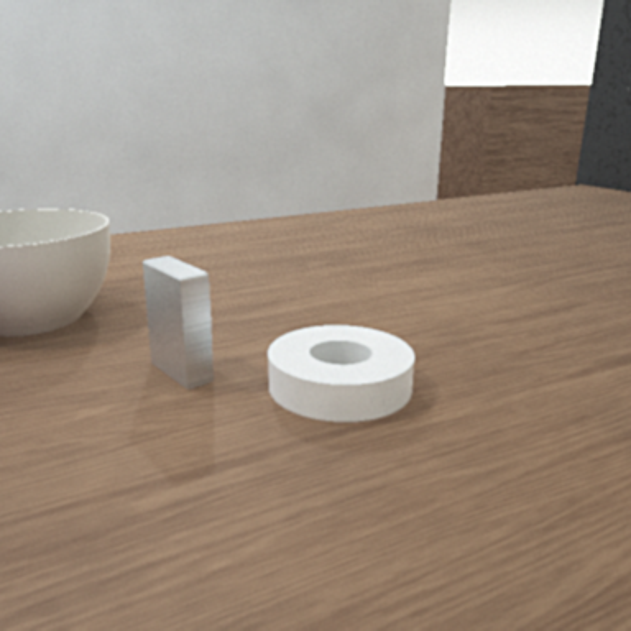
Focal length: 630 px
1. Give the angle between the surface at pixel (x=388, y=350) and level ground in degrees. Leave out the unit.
0
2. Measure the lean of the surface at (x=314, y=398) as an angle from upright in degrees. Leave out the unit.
0
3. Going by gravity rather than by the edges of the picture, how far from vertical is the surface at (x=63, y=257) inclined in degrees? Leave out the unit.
3
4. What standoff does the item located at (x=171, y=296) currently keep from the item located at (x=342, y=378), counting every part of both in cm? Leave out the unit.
2.9
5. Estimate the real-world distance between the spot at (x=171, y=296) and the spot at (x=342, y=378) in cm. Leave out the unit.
9.3
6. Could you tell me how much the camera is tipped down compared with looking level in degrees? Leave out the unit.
20
